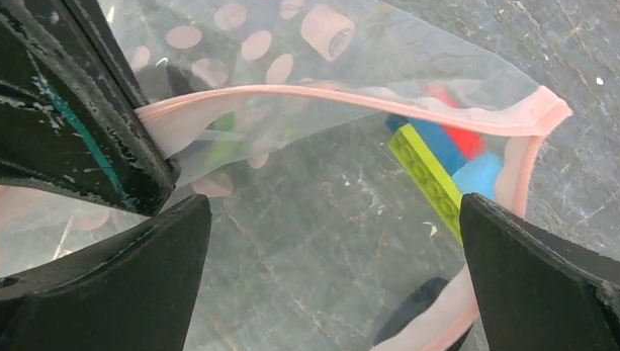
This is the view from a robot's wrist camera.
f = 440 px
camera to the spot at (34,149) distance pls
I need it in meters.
Approx. 0.097 m
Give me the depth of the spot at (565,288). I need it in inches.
Approx. 3.1 in
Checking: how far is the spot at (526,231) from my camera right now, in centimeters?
Approx. 10.3 cm
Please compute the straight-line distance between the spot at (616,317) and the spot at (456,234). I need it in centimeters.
Approx. 26.2 cm
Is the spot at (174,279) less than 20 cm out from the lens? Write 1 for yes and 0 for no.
1
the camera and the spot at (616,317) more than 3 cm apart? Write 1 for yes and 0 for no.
1
